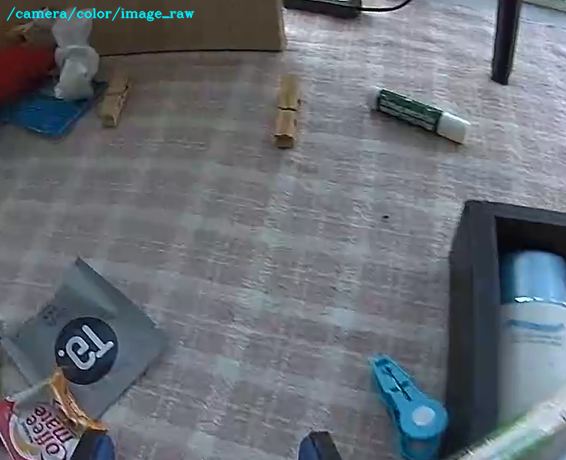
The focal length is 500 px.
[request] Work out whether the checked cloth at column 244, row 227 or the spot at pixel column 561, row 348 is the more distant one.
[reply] The checked cloth at column 244, row 227, I'd say.
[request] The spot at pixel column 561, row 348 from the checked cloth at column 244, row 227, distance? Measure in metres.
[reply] I get 0.180 m.
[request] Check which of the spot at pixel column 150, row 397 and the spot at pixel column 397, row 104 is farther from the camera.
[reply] It's the spot at pixel column 397, row 104.
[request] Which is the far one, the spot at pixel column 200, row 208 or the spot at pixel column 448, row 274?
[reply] Farther: the spot at pixel column 200, row 208
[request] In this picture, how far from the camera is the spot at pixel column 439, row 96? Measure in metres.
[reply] I'd say 0.333 m.
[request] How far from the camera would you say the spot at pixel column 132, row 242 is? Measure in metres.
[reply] The camera is 0.285 m from the spot at pixel column 132, row 242.
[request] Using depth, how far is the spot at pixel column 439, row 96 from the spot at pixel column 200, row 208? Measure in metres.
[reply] Somewhere around 0.184 m.
